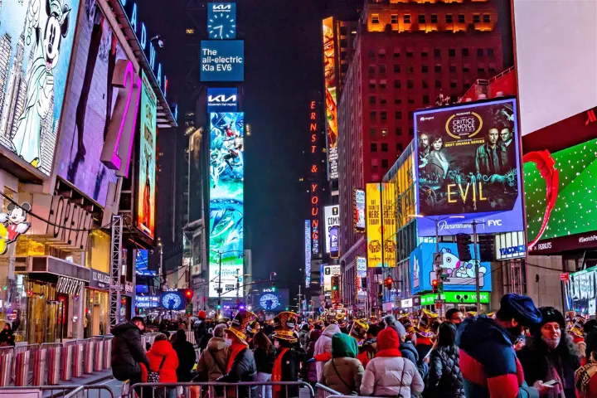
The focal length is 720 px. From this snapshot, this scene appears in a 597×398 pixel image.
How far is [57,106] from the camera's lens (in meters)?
31.9

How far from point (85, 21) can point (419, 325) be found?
29381mm

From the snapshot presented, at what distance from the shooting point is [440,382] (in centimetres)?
862

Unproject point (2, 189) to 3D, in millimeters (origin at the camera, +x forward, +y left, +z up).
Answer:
(29453, 12053, 389)

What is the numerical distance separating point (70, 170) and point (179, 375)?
25.1 metres

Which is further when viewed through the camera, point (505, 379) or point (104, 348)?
point (104, 348)

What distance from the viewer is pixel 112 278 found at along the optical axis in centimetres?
3875

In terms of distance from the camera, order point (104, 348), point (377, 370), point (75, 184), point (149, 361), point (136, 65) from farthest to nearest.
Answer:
point (136, 65), point (75, 184), point (104, 348), point (149, 361), point (377, 370)

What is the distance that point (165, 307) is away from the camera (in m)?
56.3

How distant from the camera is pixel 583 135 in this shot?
138ft

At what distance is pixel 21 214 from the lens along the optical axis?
79.8 feet

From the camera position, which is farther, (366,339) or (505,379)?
(366,339)

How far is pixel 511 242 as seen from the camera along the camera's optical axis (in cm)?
6762

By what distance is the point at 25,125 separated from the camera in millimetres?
27469

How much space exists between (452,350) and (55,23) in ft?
86.2

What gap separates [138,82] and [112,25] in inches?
343

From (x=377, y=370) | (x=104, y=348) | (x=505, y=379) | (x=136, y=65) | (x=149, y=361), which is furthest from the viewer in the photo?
(x=136, y=65)

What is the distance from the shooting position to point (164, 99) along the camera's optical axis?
66.5 meters

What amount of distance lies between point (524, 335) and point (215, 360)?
491cm

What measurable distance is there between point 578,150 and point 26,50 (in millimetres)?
31422

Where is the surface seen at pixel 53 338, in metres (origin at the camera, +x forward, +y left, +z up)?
(39.03, 13.24, -7.55)

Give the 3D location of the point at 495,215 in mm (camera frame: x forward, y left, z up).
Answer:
(59812, -16307, -1408)
